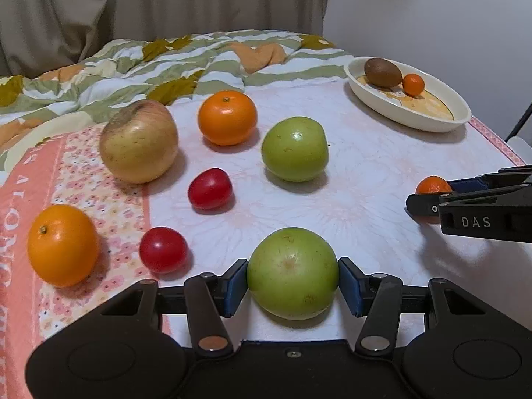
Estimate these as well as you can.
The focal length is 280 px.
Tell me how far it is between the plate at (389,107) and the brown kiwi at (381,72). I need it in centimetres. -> Best guess: 11 cm.
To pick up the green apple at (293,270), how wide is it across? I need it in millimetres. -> My estimate is 46 mm.
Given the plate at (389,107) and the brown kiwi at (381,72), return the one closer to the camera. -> It's the plate.
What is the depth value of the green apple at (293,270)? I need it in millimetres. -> Close to 126 mm.
